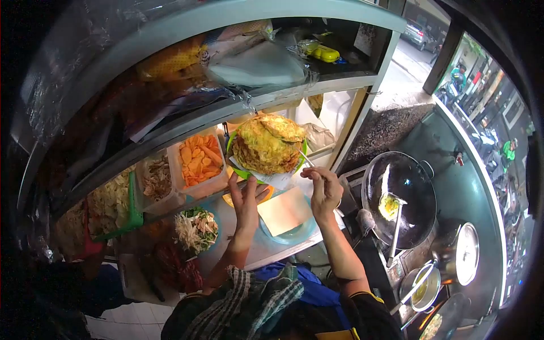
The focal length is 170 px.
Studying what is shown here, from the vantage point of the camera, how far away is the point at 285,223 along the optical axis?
66.5 centimetres

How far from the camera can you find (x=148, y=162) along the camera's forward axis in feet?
1.56

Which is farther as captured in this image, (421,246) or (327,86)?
(421,246)

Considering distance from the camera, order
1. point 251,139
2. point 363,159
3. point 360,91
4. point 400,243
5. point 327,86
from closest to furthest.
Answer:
point 327,86 < point 360,91 < point 251,139 < point 400,243 < point 363,159

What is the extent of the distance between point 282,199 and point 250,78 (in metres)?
0.52

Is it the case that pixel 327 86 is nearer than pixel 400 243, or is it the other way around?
pixel 327 86

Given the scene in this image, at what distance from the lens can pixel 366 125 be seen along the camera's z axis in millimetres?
538

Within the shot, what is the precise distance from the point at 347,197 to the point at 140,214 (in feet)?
2.69

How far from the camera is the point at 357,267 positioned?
0.34 meters

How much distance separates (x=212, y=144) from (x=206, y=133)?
0.05 metres

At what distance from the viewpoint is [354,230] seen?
780 millimetres

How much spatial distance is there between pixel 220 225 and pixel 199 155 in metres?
0.33

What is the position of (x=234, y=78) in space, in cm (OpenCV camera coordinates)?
(-5.2, -12.6, 19.8)

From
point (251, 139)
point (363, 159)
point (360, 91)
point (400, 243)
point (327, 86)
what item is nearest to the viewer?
point (327, 86)

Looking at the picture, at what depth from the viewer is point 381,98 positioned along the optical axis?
1.709 feet

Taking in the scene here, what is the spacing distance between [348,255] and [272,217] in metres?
0.35

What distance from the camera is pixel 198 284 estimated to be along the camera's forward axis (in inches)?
21.89

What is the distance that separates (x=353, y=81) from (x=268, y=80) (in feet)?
0.45

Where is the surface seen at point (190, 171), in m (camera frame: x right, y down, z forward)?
(-0.230, -0.010, 0.438)

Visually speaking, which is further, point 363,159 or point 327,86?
point 363,159

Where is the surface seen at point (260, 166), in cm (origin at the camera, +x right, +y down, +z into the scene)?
(-3.4, -2.2, 42.7)

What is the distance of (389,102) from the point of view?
51.9 cm

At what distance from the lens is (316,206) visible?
353mm
